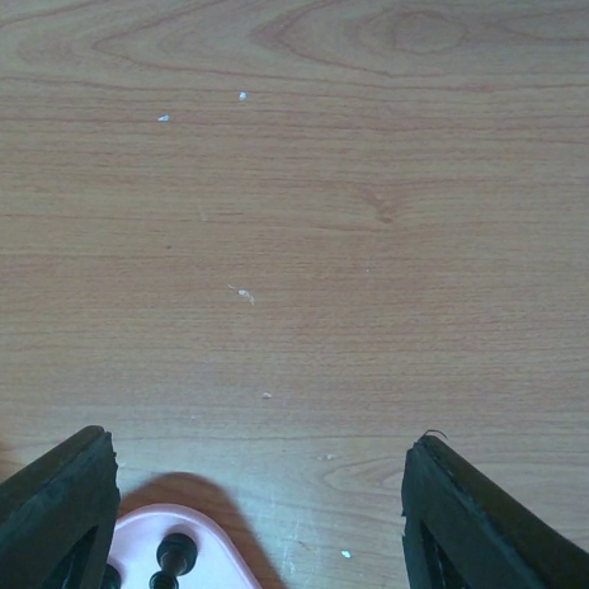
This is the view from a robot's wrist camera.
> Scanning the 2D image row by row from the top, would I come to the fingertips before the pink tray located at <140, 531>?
yes
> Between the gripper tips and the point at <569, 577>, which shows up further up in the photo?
the gripper tips
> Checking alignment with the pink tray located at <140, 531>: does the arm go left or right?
left
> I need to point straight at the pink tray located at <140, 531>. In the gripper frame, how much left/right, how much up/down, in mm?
left by 59 mm; down by 136 mm
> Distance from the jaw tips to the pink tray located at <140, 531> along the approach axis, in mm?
about 88 mm
